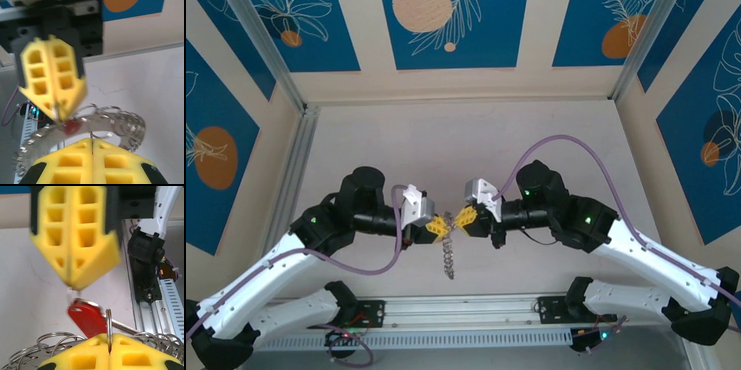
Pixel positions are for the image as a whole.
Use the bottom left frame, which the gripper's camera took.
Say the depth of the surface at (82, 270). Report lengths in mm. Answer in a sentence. The surface at (82, 270) sits 97 millimetres from the camera.
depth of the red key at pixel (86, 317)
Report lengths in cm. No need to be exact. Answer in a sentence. The red key at pixel (86, 317) appears at a camera distance of 11 centimetres.
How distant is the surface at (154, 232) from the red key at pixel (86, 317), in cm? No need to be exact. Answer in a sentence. From the red key at pixel (86, 317) to the surface at (154, 232) it is 34 centimetres.
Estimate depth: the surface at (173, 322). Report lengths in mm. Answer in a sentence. The depth of the surface at (173, 322) is 407 millimetres.
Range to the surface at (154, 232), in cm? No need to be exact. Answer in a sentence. Seen from the camera, the surface at (154, 232) lies at a depth of 39 centimetres.
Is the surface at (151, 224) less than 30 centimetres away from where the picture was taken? no
